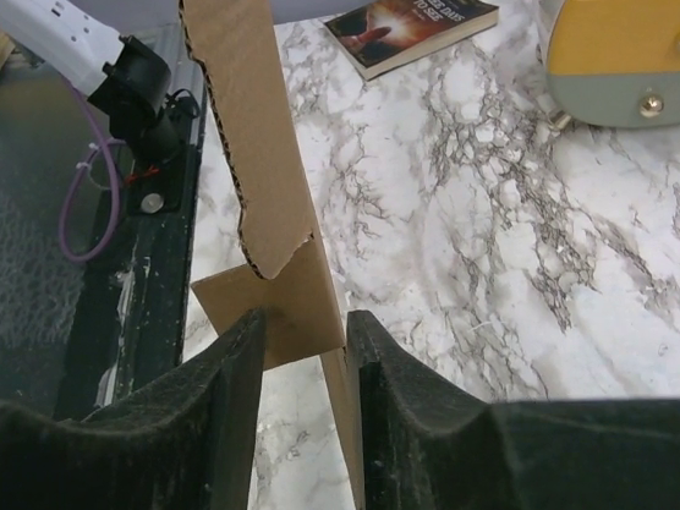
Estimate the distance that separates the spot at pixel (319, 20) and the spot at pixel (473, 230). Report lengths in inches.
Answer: approximately 17.3 in
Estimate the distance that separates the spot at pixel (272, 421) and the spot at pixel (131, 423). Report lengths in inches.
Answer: approximately 16.1 in
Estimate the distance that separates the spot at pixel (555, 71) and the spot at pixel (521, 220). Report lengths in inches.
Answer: approximately 6.0 in
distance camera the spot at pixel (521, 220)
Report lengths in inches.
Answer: approximately 20.5 in
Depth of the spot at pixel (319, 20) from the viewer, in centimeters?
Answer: approximately 74.4 cm
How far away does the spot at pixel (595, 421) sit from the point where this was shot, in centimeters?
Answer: approximately 3.4 cm
